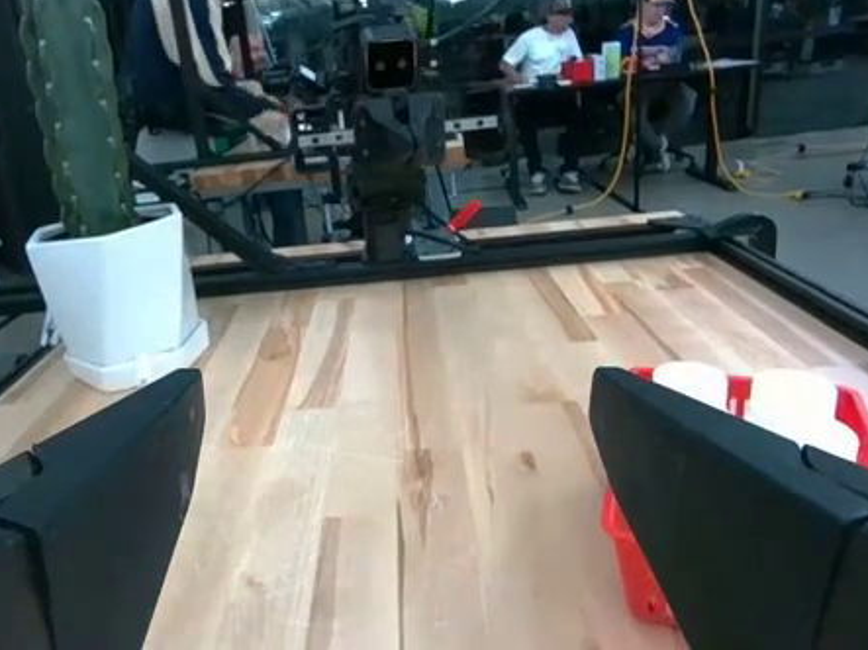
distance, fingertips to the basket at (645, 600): 23.8 centimeters
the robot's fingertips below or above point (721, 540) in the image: above
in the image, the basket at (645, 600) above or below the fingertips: below
